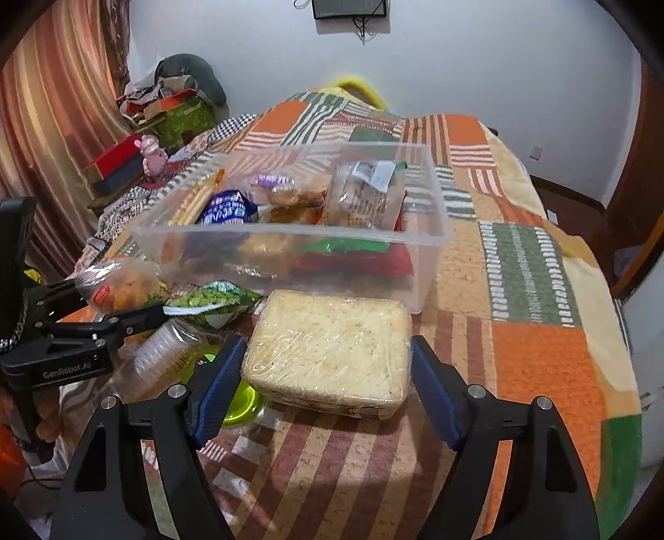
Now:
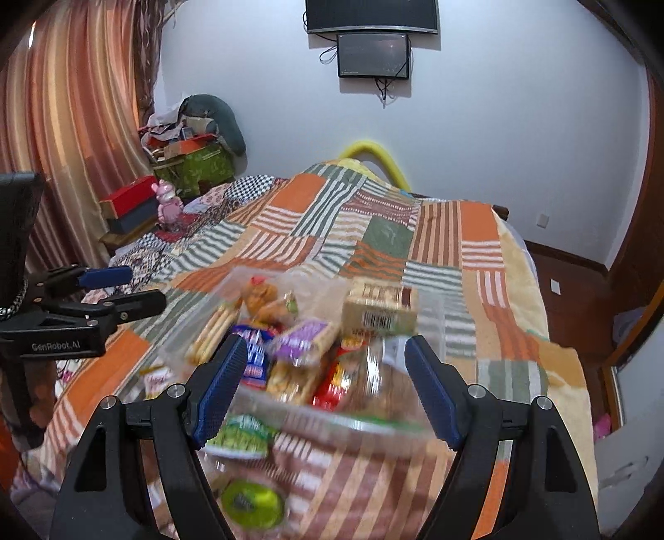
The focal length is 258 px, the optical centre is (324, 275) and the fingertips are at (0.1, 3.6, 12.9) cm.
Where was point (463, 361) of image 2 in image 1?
[463, 222]
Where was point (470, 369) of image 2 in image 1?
[472, 229]
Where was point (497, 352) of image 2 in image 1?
[498, 216]
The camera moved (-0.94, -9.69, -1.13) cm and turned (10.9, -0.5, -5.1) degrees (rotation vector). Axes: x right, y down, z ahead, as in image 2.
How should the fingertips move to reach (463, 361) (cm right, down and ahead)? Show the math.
In image 1: (463, 222)
Lens distortion: too large to triangulate
Depth ≈ 25.5 cm
Right of the camera ≈ 16.1 cm
Down from the camera ≈ 9.9 cm
From the fingertips = (right, down, depth) - fingertips = (16.1, 9.9, 25.5) - (0.1, 3.6, 12.9) = (16.0, 6.3, 12.6) cm
Between the fingers? no
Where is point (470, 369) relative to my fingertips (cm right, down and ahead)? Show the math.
In image 1: (472, 229)
Lens distortion: too large to triangulate
Depth ≈ 24.3 cm
Right of the camera ≈ 16.6 cm
Down from the camera ≈ 10.6 cm
From the fingertips = (right, down, depth) - fingertips = (16.6, 10.6, 24.3) - (0.1, 3.6, 12.9) = (16.5, 7.0, 11.4) cm
Between the fingers? no
